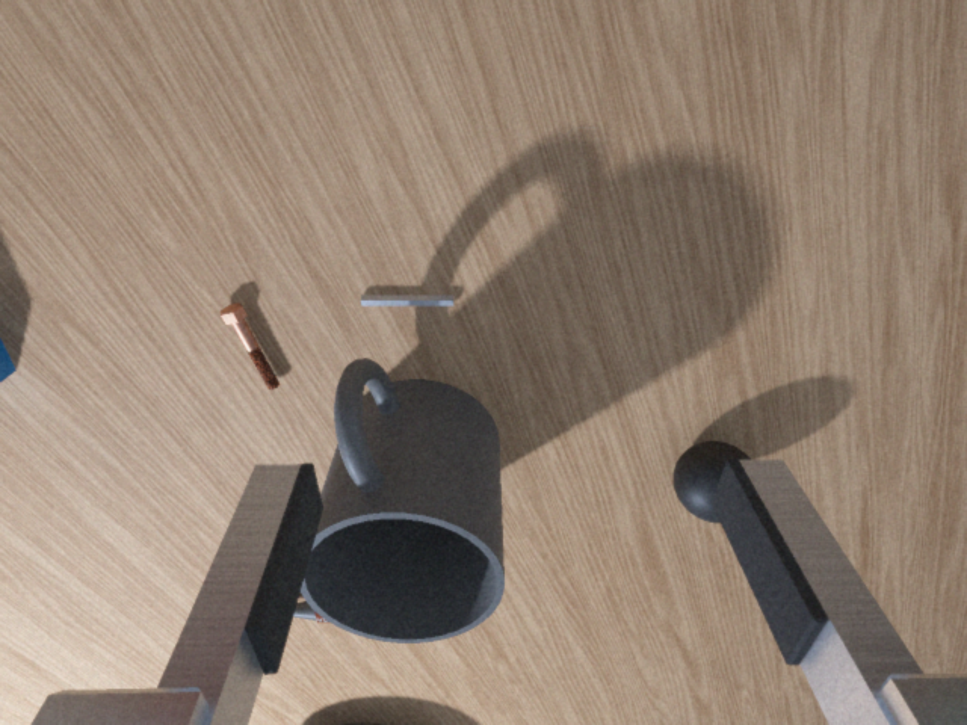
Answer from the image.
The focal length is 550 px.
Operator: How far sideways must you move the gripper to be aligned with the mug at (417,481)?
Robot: 3.1 cm left.
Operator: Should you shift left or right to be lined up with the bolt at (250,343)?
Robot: The bolt at (250,343)? left.
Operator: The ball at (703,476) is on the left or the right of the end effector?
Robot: For the ball at (703,476), it's right.
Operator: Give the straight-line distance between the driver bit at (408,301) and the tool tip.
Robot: Estimated at 14.1 cm.
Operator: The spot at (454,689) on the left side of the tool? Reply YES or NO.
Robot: YES
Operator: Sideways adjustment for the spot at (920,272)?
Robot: For the spot at (920,272): 18.1 cm right.
